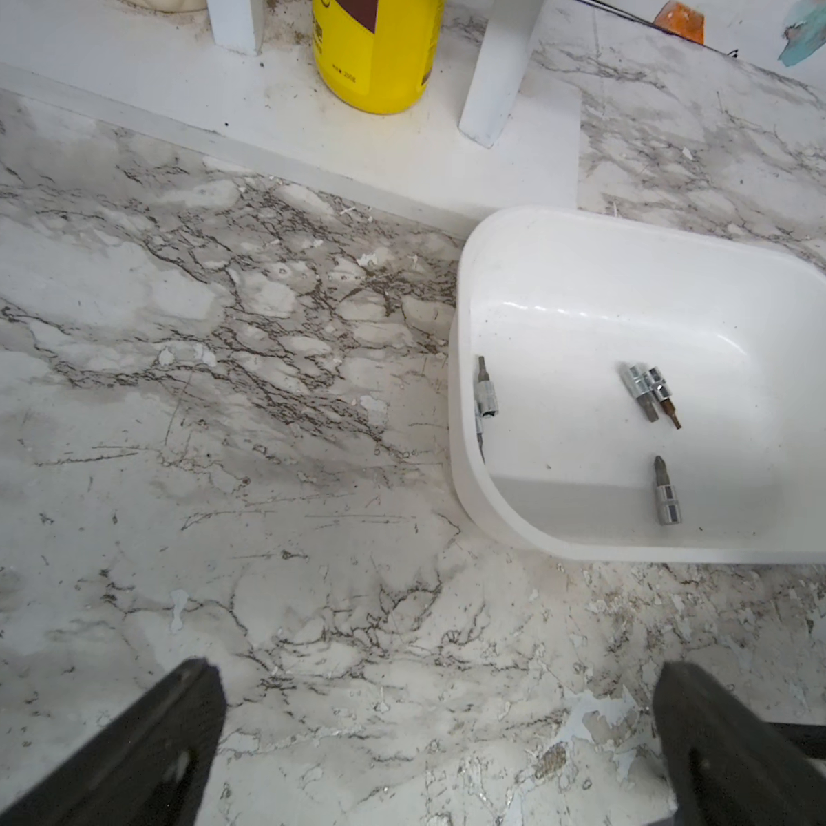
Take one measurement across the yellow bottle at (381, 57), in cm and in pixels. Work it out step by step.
Actual span ≈ 6.9 cm
Opposite edges: (314, 57), (433, 57)
Span in the image = 433 − 314 = 119 px
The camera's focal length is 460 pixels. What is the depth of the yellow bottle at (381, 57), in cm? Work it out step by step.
Depth = focal length × actual span ÷ span in the image = 460 × 6.9 ÷ 119 = 26.7 cm
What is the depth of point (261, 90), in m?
0.275
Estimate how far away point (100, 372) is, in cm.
22.0
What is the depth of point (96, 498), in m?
0.204
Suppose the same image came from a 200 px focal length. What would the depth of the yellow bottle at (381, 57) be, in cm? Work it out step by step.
Depth = focal length × actual span ÷ span in the image = 200 × 6.9 ÷ 119 = 11.6 cm
